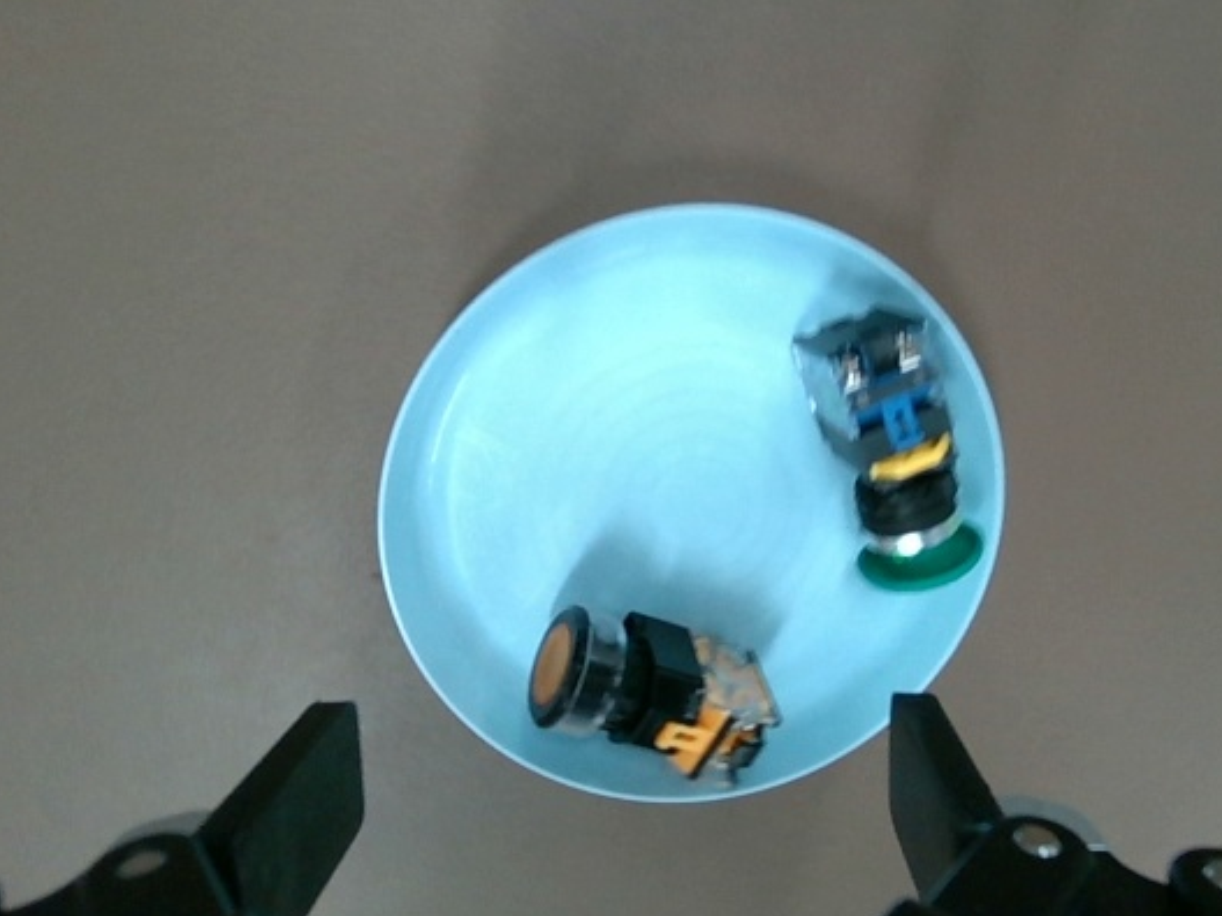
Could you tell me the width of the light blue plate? The span of the light blue plate from edge to edge is 18.3 centimeters.
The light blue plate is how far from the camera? In camera coordinates, the light blue plate has a depth of 27.2 centimeters.
